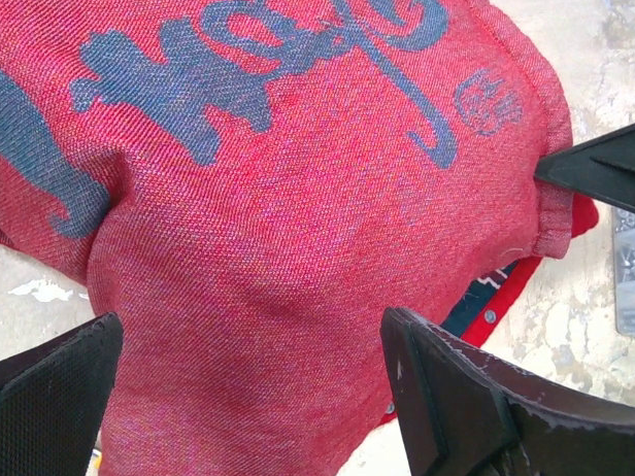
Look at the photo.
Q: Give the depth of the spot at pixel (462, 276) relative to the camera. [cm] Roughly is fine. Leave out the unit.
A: 27
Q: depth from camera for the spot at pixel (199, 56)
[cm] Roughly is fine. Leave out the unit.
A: 20
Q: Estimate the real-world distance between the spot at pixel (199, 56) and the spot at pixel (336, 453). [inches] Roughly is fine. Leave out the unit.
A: 8
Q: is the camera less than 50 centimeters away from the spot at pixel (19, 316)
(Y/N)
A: Y
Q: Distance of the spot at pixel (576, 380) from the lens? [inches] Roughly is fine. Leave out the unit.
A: 17
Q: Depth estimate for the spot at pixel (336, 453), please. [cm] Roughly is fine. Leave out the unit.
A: 24
